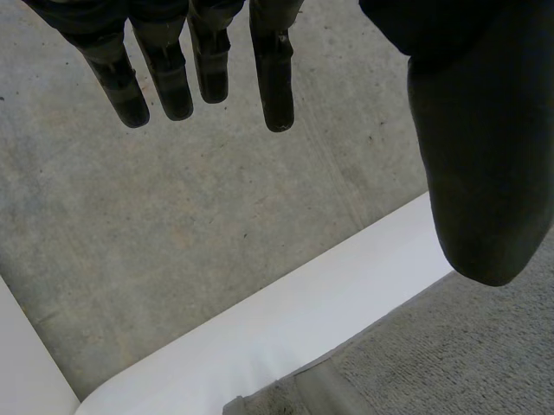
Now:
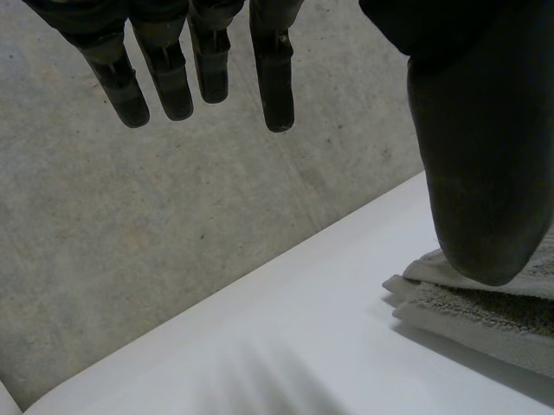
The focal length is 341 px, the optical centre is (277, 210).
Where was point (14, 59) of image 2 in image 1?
[70, 65]
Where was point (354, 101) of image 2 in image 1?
[396, 97]
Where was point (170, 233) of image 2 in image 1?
[215, 232]
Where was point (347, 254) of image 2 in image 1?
[397, 253]
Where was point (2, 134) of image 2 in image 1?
[59, 137]
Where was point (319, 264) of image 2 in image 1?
[367, 263]
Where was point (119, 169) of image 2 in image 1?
[166, 169]
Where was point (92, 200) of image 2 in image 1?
[140, 199]
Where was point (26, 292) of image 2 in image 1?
[81, 288]
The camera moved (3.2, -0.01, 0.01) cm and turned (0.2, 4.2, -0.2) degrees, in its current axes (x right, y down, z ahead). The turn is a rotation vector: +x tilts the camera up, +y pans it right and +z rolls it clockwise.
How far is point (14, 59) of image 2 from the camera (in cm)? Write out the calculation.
Match in image 1: (70, 65)
Lens distortion: small
Corrected for the turn = (70, 65) rotated by (-0.2, -4.2, 0.2) degrees = (35, 58)
Parallax in x = 35 - 14 = 21 px
Pixels from centre = 35 - 277 = -242 px
Depth = (focal length * move right - pixels from centre * move ahead) / parallax = (341 * 3.2 - (-242) * 0.01) / 21 = (1091.2 - (-2.42)) / 21 = 1093.62 / 21 = 52.1 cm
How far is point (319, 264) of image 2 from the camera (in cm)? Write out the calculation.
Match in image 1: (367, 263)
Lens distortion: small
Corrected for the turn = (367, 263) rotated by (-0.2, -4.2, 0.2) degrees = (341, 264)
Parallax in x = 341 - 319 = 22 px
Pixels from centre = 341 - 277 = 64 px
Depth = (focal length * move right - pixels from centre * move ahead) / parallax = (341 * 3.2 - 64 * 0.01) / 22 = (1091.2 - 0.64) / 22 = 1090.56 / 22 = 49.6 cm
